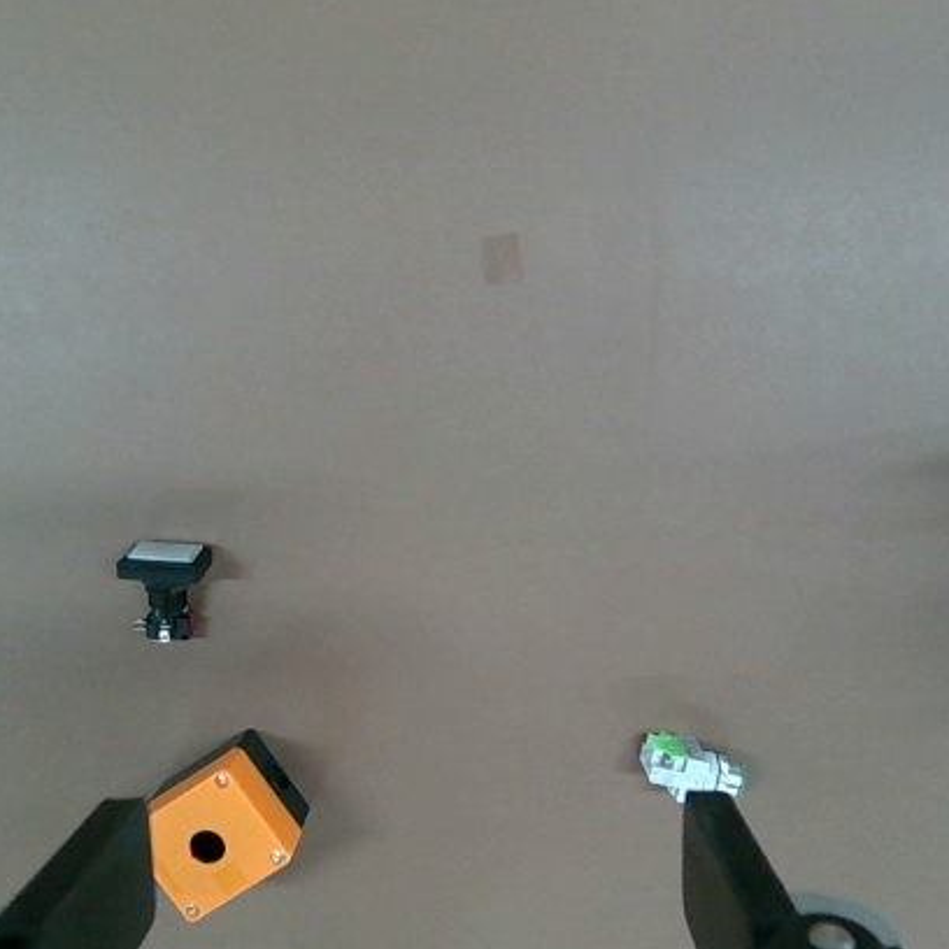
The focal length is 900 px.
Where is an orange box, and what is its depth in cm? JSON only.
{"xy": [226, 815], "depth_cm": 53.6}
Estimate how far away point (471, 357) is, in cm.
56.4
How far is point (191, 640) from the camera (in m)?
0.588
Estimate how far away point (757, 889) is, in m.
0.117
